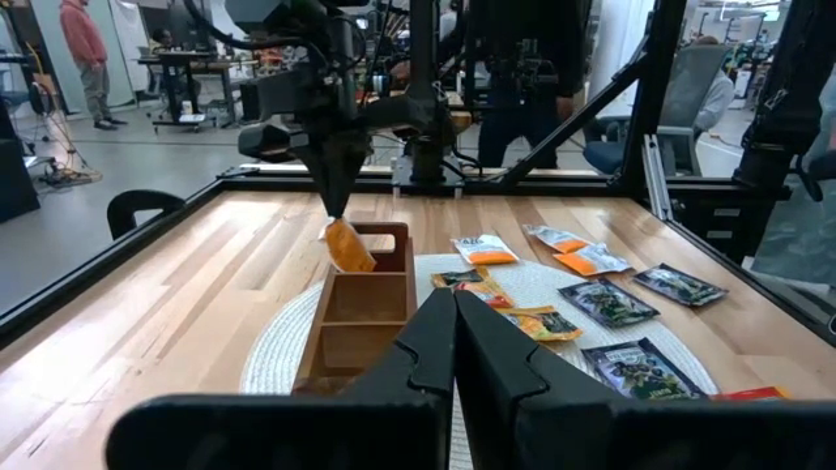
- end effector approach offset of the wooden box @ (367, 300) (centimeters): 24
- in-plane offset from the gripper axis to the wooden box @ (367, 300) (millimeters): left by 59, down by 127
